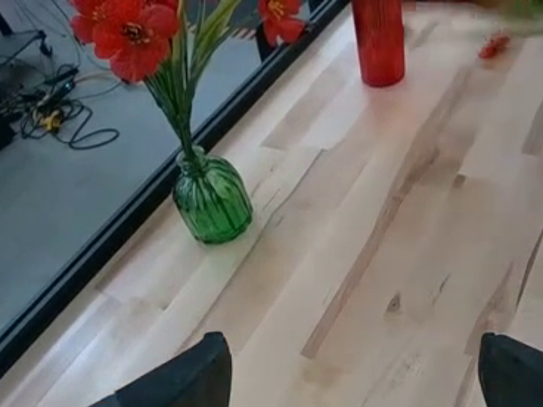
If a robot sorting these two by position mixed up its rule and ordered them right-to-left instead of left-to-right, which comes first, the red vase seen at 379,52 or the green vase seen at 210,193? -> the red vase
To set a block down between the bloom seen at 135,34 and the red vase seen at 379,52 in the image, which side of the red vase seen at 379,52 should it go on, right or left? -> left
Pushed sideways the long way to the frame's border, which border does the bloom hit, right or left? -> right
